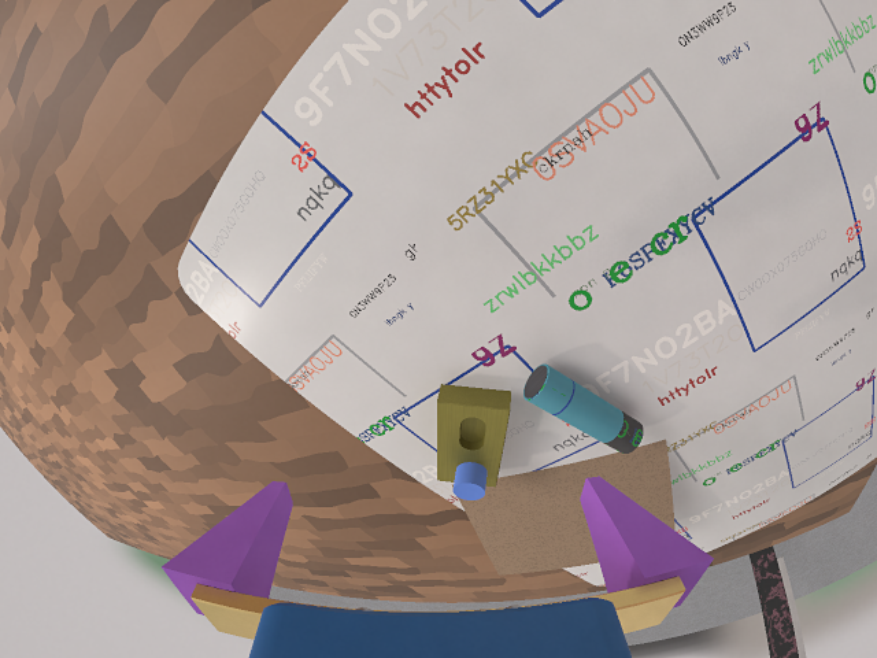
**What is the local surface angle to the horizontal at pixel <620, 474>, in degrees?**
15°

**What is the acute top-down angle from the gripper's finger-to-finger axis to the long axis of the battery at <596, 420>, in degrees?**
31°

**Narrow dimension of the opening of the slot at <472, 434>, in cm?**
1.3 centimetres

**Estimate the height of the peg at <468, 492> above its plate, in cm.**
1.4 centimetres

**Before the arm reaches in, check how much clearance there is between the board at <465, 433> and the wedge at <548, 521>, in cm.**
0.8 centimetres

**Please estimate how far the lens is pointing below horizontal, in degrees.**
55°

